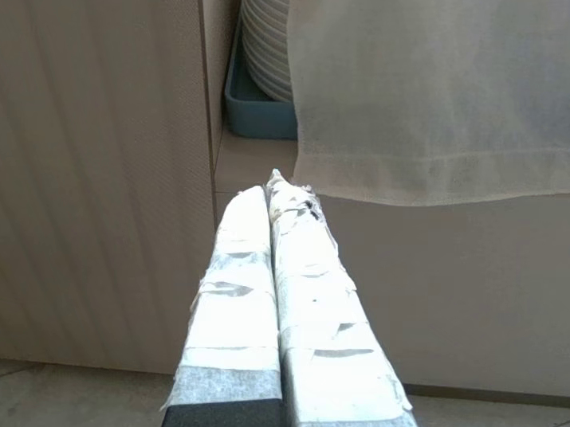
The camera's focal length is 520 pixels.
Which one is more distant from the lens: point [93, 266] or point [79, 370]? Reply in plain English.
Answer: It's point [79, 370].
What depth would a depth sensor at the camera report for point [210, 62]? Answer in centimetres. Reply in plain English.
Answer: About 36.9 cm from the camera.
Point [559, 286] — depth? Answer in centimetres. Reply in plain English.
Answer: Depth: 53.3 cm.
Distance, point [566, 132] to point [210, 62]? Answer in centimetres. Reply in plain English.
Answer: Roughly 30.7 cm in a straight line.
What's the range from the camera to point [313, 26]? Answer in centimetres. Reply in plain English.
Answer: 41.0 cm, roughly.
